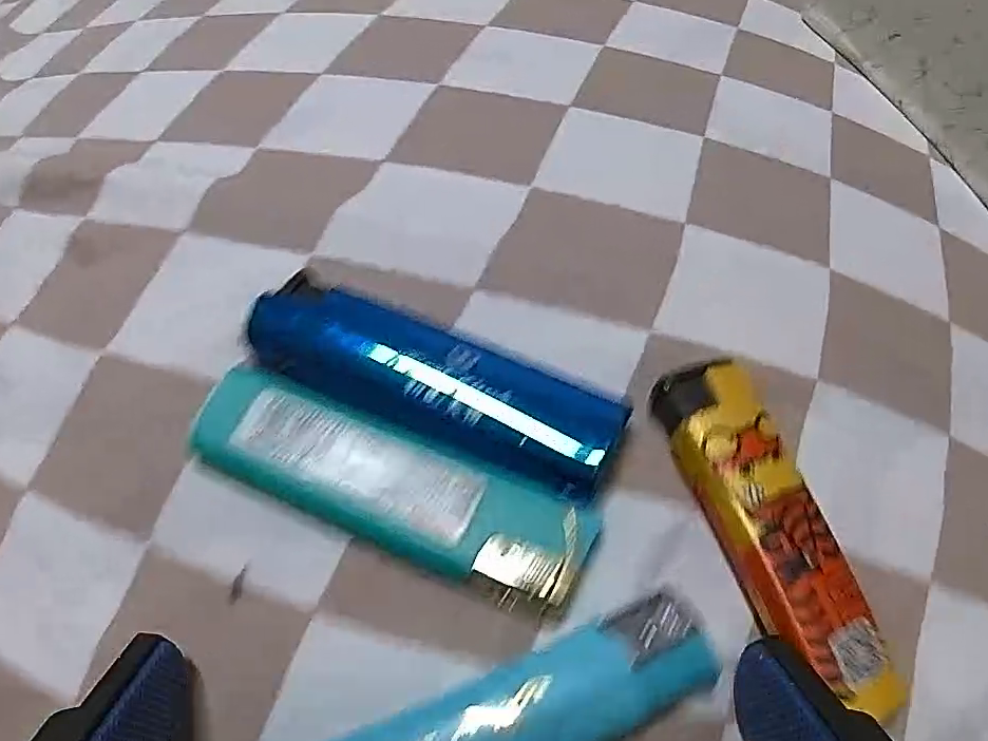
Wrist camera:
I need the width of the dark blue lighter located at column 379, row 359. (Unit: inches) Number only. 0.8
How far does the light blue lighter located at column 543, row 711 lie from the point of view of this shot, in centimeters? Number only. 9.9
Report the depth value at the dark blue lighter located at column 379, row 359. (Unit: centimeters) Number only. 12.5
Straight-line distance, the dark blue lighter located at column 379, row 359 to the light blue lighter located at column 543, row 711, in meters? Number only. 0.071
